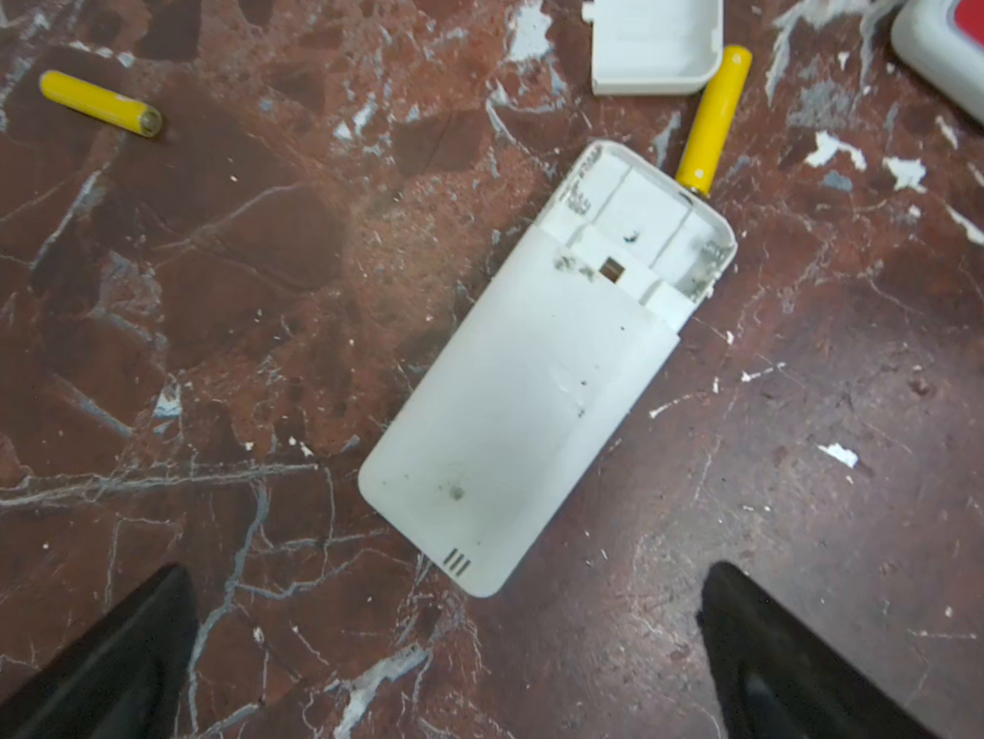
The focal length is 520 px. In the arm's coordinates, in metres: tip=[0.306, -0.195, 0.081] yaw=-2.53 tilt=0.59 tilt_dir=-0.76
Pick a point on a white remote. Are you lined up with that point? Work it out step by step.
White remote: at (544, 384)
Spot straight below the gripper: (471, 508)
Offset right in the picture ~ 0.023 m
Offset up in the picture ~ 0.034 m
Picture right, in the arm's axes = (cos(yaw), sin(yaw)) = (cos(-2.53), sin(-2.53)) = (-0.819, -0.574)
Picture up, in the arm's axes = (-sin(yaw), cos(yaw)) = (0.574, -0.819)
Move = offset right * picture right + offset up * picture up = 0.023 * (-0.819, -0.574) + 0.034 * (0.574, -0.819) = (0.001, -0.041) m
New position = tip + move = (0.306, -0.195) + (0.001, -0.041) = (0.307, -0.236) m
Distance to move = sqrt(0.001**2 + (-0.041)**2) = 0.041 m
Lined up (within 0.02 m)? 0.041 >= 0.02, so no
